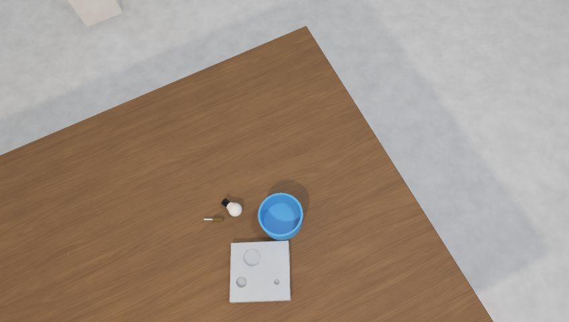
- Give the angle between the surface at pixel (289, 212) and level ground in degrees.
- 0°.
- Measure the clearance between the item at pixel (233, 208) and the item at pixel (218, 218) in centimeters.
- 1.4 centimetres.
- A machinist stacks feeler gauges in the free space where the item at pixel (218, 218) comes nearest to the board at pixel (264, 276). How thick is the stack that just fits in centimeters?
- 4.9 centimetres.
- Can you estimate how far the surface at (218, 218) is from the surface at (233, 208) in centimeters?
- 3.7 centimetres.
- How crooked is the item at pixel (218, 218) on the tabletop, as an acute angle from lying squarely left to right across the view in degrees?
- 2°.
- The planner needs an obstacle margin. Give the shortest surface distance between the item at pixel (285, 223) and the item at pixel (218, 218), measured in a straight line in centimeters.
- 7.5 centimetres.
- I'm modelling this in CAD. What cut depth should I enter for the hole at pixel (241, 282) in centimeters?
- 0.7 centimetres.
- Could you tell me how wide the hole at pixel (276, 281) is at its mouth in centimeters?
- 1.0 centimetres.
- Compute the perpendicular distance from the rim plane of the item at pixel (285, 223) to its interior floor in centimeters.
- 4.0 centimetres.
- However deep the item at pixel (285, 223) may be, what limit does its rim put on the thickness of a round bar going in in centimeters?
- 7.5 centimetres.
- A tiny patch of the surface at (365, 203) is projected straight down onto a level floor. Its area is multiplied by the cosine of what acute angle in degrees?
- 0°.
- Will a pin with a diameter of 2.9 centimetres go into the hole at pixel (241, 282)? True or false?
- False.
